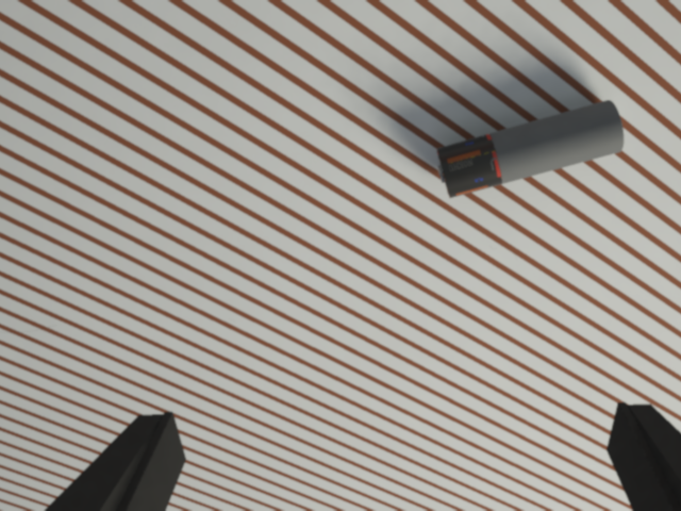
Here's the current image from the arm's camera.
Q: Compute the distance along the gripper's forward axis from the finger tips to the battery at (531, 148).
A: 10.5 cm
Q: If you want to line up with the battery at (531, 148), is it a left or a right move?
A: Right
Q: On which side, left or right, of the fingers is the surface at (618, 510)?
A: Right
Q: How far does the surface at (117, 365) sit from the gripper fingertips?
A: 20.8 cm
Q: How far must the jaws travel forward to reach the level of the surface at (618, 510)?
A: 13.0 cm
